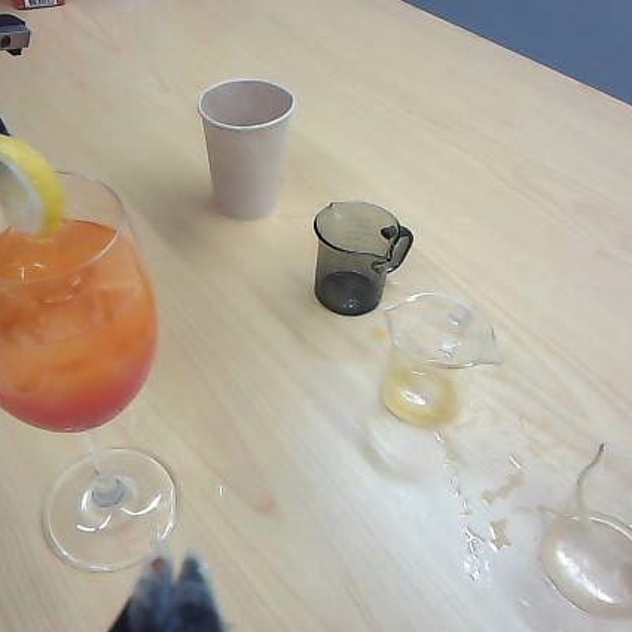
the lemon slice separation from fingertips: 7 inches
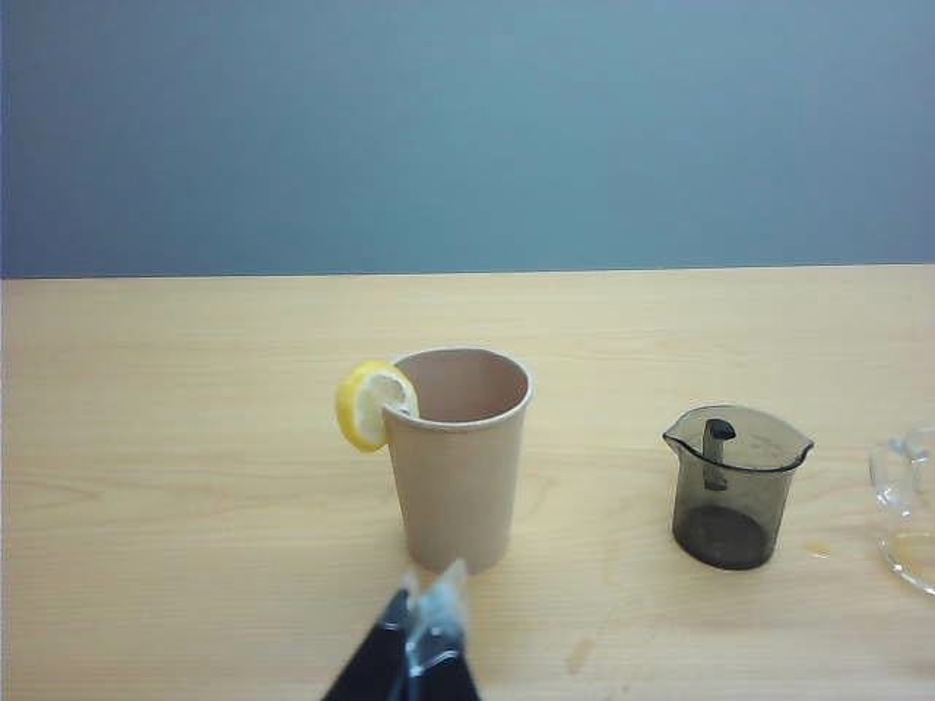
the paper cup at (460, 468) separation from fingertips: 7 inches
